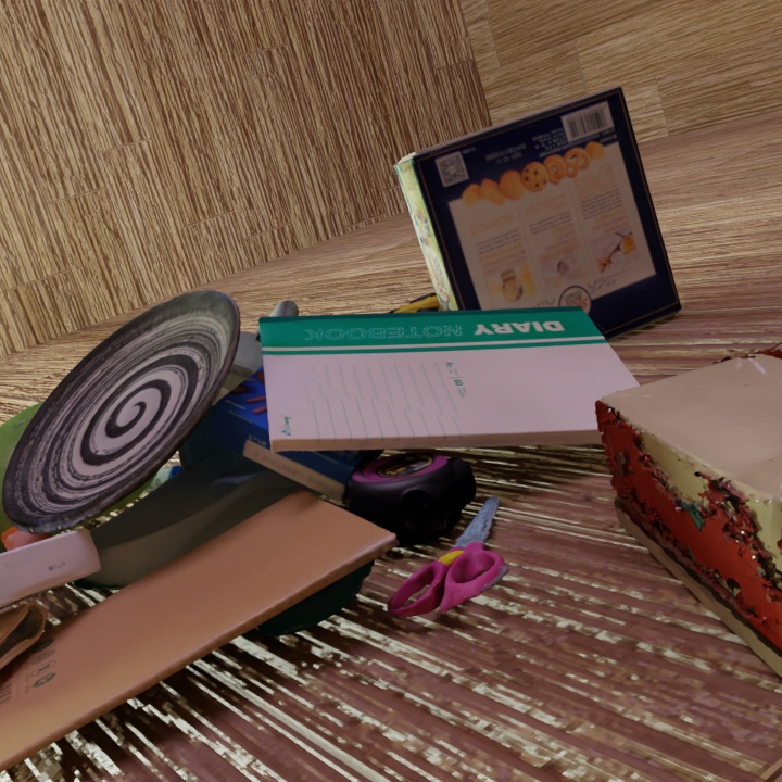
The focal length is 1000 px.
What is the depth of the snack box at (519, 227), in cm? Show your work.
Opposite edges: (427, 269), (651, 196)
Physical size ≈ 18.0 cm
Size in the image = √((651 − 427)² + (269 − 196)²) = 236 px
Depth = focal length × physical size ÷ size in the image = 1000 × 18.0 ÷ 236 = 76.3 cm
